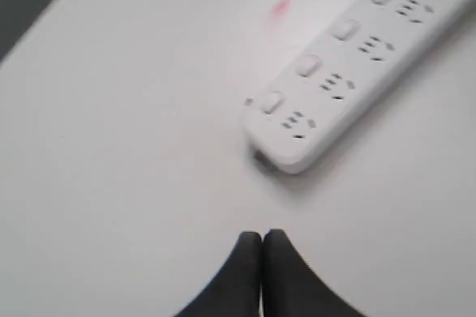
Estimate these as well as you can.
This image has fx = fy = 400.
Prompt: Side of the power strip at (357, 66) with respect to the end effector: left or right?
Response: Right, I think.

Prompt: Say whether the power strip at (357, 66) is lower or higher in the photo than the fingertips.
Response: In the photo, the power strip at (357, 66) appears higher than the fingertips.

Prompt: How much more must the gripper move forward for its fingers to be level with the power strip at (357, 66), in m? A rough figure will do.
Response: That'd be 0.21m.

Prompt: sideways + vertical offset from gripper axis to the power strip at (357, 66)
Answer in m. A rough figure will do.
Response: It's 0.07m right and 0.04m up.

